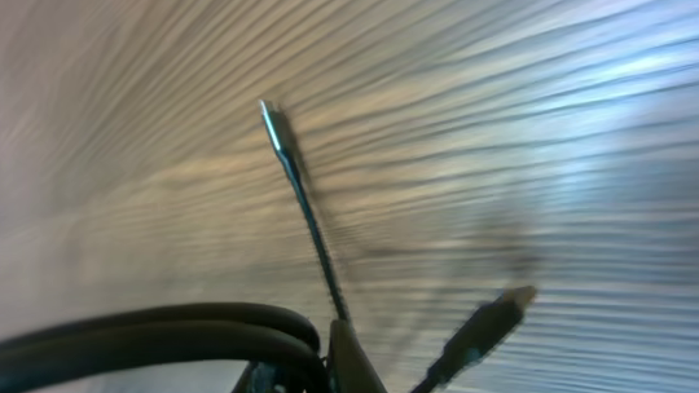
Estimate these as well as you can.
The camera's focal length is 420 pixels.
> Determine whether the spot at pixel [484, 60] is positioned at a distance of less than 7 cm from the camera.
No.
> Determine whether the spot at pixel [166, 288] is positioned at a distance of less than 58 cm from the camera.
Yes.
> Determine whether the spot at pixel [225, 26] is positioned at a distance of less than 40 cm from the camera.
Yes.
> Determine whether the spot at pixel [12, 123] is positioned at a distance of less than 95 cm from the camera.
Yes.
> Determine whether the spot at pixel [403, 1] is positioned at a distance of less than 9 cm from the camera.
No.
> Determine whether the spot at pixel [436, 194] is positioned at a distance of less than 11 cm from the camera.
No.
